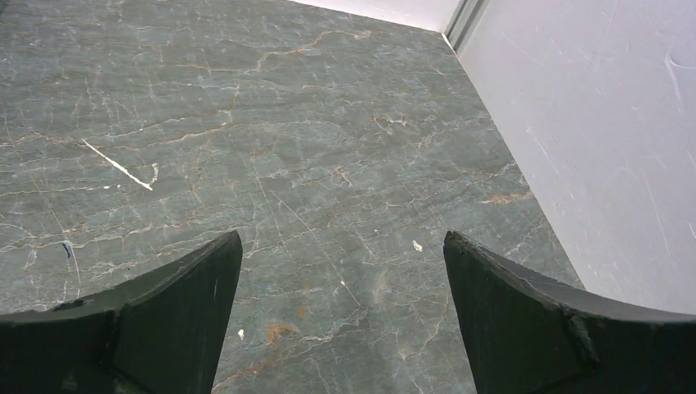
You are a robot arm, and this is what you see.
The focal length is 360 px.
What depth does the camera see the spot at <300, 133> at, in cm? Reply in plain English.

The spot at <300, 133> has a depth from the camera of 32.2 cm.

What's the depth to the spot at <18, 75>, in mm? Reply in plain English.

In camera coordinates, the spot at <18, 75> has a depth of 280 mm.

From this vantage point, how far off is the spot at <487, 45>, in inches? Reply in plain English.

Looking through the camera, the spot at <487, 45> is about 18.6 in away.

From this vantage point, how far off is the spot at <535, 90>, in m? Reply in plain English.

The distance between the lens and the spot at <535, 90> is 0.394 m.

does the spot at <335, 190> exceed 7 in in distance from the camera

yep

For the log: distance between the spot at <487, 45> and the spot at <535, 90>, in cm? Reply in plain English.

The Euclidean distance from the spot at <487, 45> to the spot at <535, 90> measures 11.8 cm.

